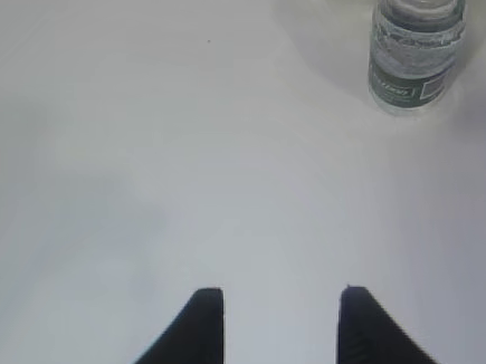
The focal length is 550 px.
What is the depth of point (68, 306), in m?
0.455
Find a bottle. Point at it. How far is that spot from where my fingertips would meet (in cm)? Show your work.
Where the fingertips would meet: pixel (279, 328), depth ≈ 12.0 cm
Bottle: pixel (419, 13), depth ≈ 31.3 cm
Forward = object depth - fingertip depth = 31.3 - 12.0 = 19.3 cm
Right of the fingertips ≈ 8.3 cm
Down from the fingertips ≈ -12.8 cm
Distance = sqrt(forward^2 + right^2 + down^2) = sqrt(19.3^2 + 8.3^2 + (-12.8)^2) = 24.6 cm
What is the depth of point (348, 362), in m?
0.105
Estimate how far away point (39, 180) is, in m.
0.486
